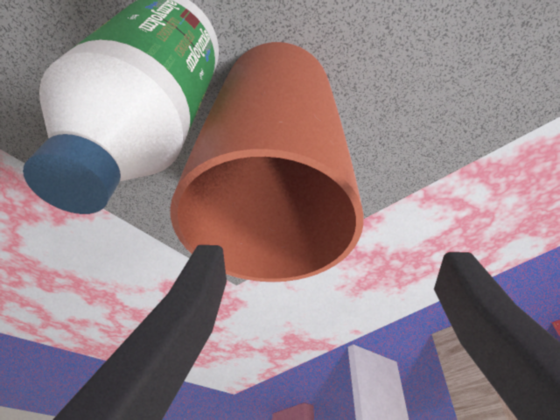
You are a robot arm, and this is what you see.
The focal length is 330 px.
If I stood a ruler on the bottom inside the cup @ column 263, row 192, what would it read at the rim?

~13.5 centimeters.

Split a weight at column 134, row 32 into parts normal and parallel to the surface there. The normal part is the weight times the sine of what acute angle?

~0°.

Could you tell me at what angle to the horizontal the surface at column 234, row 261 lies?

~89°.

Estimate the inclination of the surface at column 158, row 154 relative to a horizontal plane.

~57°.

